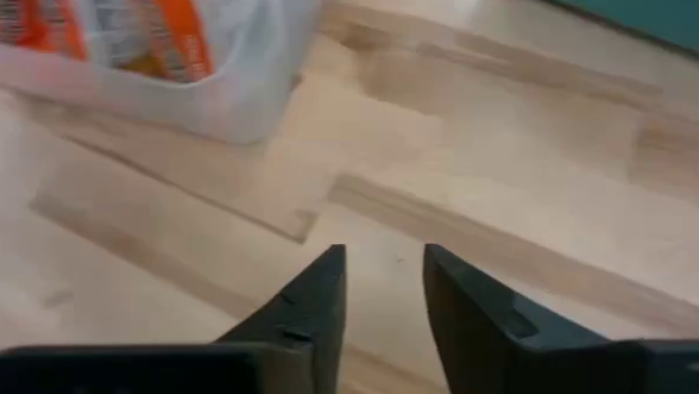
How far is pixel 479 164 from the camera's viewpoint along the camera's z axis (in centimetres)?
19.4

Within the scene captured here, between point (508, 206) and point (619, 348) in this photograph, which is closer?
point (619, 348)

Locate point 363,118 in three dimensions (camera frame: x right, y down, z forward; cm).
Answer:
(0.7, -4.2, 21.1)

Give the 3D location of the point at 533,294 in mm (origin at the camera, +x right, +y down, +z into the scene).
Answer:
(82, 44, 172)

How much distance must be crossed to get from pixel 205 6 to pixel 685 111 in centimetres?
22.2

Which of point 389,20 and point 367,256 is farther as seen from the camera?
point 389,20

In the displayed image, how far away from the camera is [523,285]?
174 millimetres

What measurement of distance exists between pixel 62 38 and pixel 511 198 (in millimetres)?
211

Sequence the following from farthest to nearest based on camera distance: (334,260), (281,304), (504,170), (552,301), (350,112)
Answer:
(350,112) > (504,170) > (552,301) > (334,260) > (281,304)

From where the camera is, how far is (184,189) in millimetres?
213

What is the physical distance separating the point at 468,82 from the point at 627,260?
0.114 metres

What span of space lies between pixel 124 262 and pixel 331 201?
0.114 m

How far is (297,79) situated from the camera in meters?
0.224

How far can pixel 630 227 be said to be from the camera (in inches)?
6.88

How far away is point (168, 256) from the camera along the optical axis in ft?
0.664

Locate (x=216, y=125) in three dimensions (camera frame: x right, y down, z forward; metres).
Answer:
(-0.063, -0.034, 0.186)

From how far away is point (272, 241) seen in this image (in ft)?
0.646

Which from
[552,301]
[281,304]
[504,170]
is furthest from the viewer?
[504,170]

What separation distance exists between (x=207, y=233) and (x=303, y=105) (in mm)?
86

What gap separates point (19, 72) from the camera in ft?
0.653

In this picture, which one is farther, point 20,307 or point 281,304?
point 20,307

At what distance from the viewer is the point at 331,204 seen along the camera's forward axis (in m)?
0.199

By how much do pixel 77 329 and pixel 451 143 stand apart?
0.695 feet
